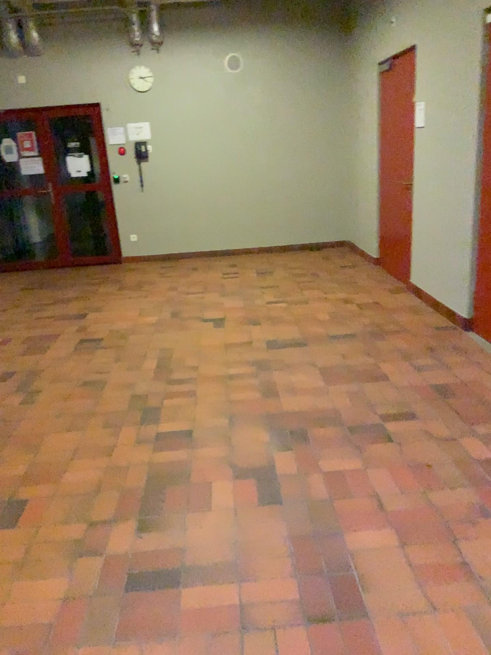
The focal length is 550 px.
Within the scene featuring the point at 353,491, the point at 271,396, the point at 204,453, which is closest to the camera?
the point at 353,491

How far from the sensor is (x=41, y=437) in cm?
298

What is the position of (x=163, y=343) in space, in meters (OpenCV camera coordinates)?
(-0.64, 0.18, 4.30)

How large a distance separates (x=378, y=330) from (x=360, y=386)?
1.06 meters

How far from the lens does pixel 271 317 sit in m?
4.74

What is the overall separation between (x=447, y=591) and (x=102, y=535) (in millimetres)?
1299

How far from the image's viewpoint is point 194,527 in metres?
2.20

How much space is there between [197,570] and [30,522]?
0.80 meters

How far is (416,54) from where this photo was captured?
4742 mm

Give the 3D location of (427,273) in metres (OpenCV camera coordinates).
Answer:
(1.60, -0.41, 4.78)

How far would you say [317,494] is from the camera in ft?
7.69

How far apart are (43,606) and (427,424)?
196 cm

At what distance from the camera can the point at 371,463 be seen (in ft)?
8.33

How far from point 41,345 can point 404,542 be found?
3.35m

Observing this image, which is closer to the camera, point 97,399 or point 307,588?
point 307,588

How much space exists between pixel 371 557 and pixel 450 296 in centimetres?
285

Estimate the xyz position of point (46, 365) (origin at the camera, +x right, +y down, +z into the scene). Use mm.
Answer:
(-1448, 333, 3982)

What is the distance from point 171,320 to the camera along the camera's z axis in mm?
4848

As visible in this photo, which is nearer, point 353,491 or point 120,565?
point 120,565

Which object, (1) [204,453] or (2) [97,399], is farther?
(2) [97,399]

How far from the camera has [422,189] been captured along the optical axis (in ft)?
15.8

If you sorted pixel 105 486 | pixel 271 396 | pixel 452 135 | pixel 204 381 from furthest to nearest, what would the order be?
1. pixel 452 135
2. pixel 204 381
3. pixel 271 396
4. pixel 105 486

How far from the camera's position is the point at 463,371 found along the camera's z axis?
3461 millimetres
